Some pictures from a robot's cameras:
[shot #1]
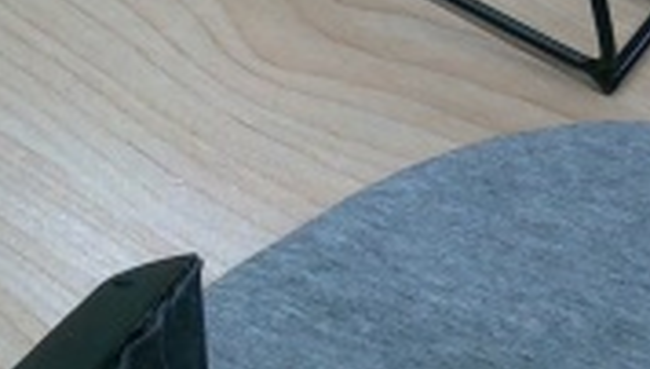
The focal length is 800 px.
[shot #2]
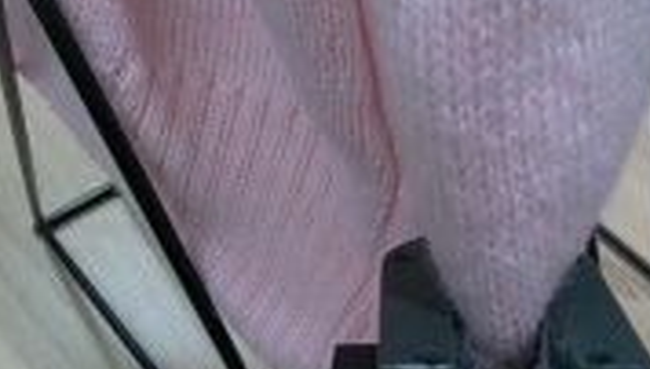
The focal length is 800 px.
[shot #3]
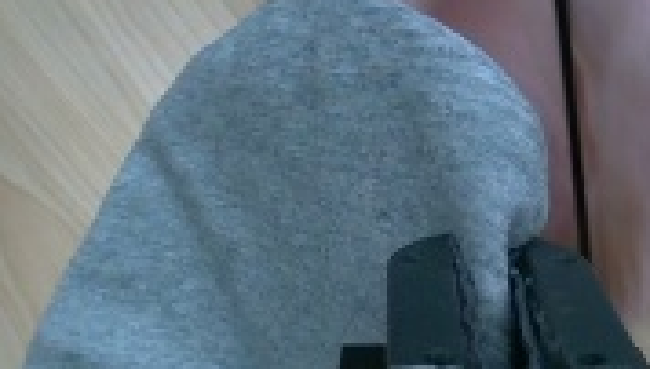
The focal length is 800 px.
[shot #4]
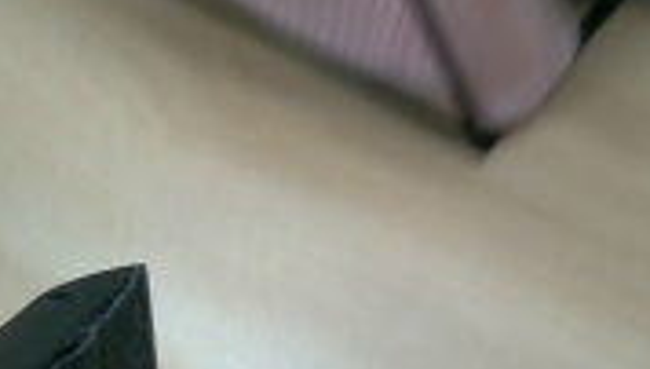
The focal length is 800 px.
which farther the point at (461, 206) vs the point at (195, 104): point at (195, 104)
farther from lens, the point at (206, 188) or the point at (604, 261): point at (206, 188)
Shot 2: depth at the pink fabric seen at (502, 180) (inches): 3
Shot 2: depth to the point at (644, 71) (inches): 3
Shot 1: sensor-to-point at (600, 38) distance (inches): 7
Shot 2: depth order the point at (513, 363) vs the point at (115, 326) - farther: point at (115, 326)
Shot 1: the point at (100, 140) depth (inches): 7
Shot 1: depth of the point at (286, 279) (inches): 6
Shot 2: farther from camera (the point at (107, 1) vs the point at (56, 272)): point at (56, 272)
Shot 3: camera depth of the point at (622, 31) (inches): 7
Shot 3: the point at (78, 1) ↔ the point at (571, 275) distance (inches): 11
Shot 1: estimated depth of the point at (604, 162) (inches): 6
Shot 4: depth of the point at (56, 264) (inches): 8
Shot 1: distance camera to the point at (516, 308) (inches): 6
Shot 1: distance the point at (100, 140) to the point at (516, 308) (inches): 4
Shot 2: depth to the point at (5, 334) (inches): 11
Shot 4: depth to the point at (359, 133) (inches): 8
